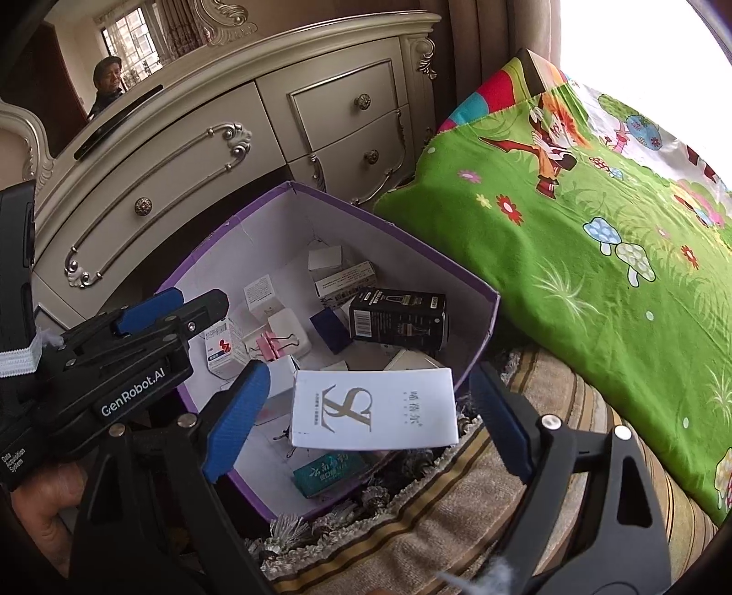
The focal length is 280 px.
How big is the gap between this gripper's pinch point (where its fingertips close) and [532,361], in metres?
0.126

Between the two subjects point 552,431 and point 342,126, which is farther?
point 342,126

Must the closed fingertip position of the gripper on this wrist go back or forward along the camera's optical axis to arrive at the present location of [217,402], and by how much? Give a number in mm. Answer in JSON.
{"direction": "back", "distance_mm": 52}

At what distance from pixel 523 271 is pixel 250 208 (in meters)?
0.316

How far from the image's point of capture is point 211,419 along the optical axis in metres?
0.069

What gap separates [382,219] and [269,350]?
199 mm

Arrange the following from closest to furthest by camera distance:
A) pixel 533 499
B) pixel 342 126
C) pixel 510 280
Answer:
pixel 533 499 < pixel 510 280 < pixel 342 126

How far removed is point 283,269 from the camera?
15.85 inches

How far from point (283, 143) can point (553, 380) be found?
43.0cm

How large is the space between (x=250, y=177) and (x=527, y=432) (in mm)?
440

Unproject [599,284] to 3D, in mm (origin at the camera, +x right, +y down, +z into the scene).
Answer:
(202, 0, 188)

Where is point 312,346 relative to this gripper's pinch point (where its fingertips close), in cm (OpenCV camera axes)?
(-7.0, 3.7, 19.4)

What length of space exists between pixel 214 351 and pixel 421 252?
262 mm

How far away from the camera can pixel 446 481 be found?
0.109 meters

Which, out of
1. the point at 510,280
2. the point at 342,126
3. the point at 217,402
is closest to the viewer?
the point at 217,402

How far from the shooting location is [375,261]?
32.8cm

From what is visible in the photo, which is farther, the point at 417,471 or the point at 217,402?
the point at 417,471

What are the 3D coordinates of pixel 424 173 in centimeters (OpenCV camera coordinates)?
(5.4, -11.1, 26.4)

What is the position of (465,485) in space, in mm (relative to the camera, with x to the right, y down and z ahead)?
(45, 95, 102)

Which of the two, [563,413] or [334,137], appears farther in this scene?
[334,137]

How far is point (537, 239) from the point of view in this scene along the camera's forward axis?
0.741 ft

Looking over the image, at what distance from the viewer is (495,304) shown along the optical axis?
0.195 metres

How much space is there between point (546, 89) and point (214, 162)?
52.6 cm

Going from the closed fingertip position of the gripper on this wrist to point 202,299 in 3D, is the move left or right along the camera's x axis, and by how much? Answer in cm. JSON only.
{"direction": "left", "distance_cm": 9.9}

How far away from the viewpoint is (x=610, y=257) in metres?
0.199

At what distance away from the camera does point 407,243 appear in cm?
25.5

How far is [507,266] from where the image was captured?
0.683ft
